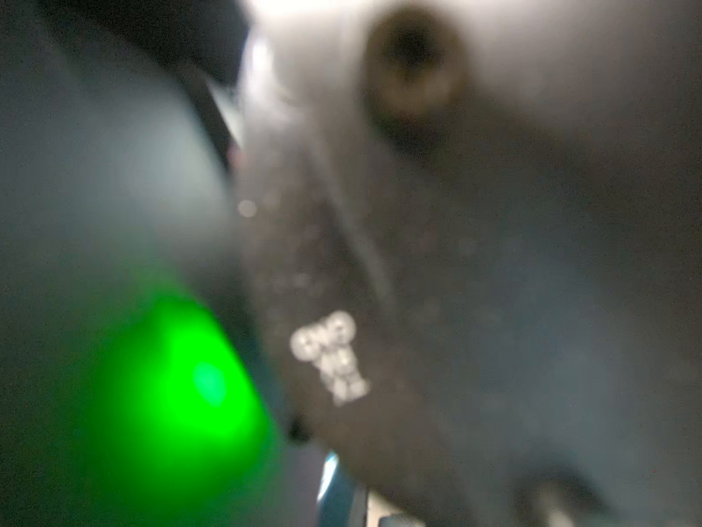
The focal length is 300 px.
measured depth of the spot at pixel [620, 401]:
22 mm.
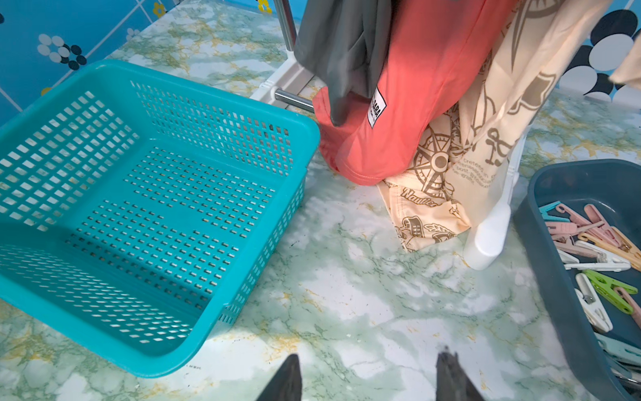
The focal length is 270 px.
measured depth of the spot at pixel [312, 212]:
386 mm.
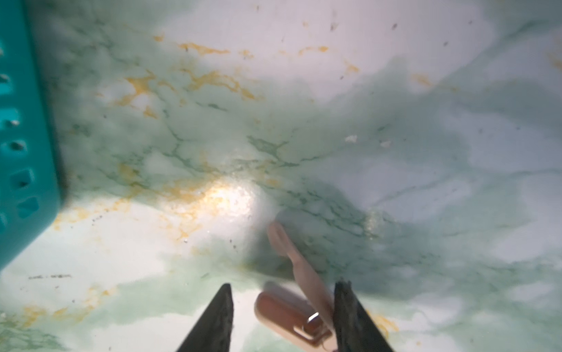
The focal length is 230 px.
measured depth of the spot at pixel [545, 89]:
80 mm.
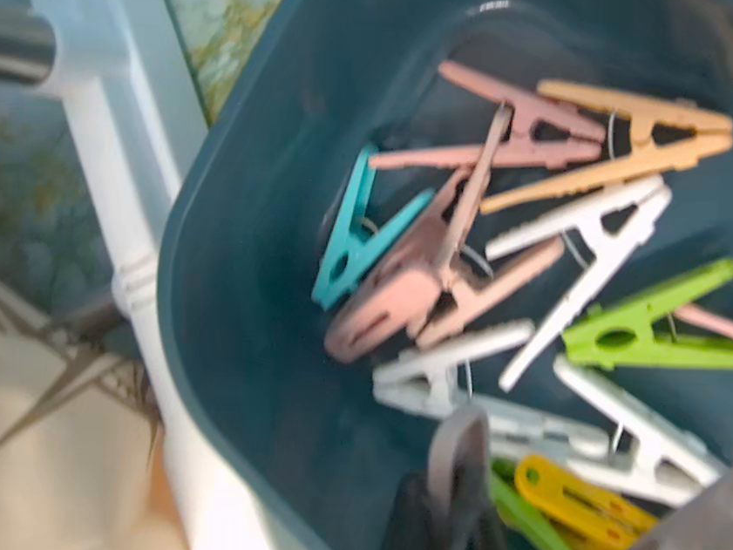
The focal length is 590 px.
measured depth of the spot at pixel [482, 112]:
189 mm.
